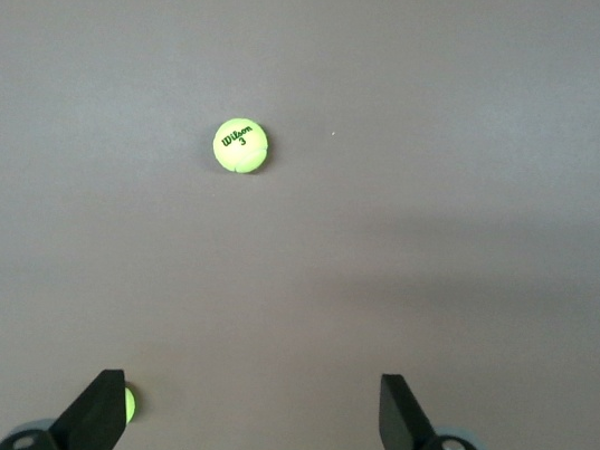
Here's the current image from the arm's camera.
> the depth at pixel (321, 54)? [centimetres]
About 57.4 cm
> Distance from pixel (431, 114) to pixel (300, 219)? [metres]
About 0.224 m
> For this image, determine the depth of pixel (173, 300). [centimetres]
About 61.7 cm
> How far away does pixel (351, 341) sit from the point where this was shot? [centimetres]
About 62.7 cm
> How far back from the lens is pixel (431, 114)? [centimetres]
About 58.6 cm
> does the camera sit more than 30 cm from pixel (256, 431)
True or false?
True
